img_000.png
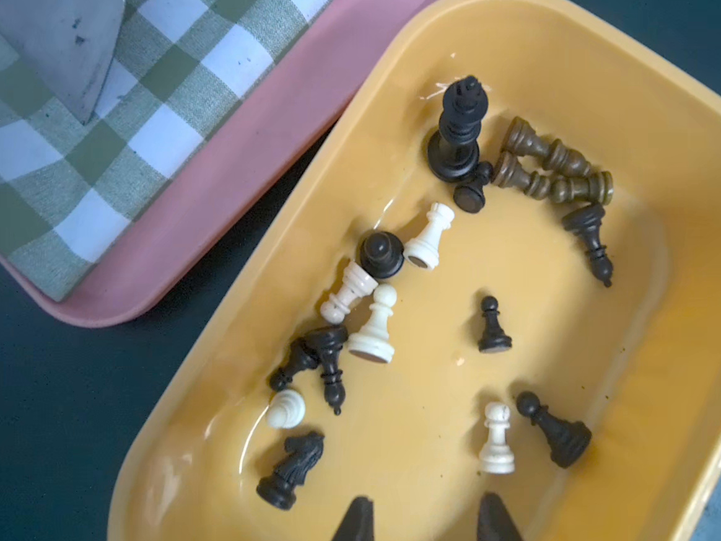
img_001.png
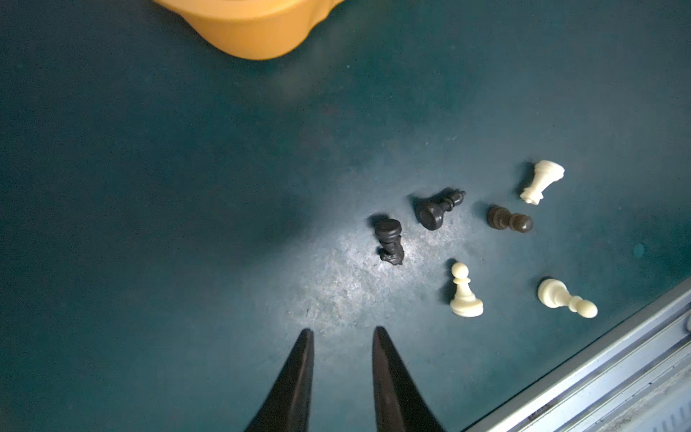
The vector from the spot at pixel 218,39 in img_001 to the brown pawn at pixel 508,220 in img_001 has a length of 200 millimeters.
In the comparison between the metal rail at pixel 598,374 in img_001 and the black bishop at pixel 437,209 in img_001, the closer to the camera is the black bishop.
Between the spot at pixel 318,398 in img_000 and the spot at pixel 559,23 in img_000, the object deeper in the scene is the spot at pixel 318,398 in img_000.
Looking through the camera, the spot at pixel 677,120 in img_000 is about 138 millimeters away.
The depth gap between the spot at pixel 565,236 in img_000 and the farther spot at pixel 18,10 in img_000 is 32 millimeters.
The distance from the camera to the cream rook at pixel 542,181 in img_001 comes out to 170 millimeters.
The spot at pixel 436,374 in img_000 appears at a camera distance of 188 millimeters.
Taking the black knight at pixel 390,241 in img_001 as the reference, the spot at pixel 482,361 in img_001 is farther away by 37 millimeters.
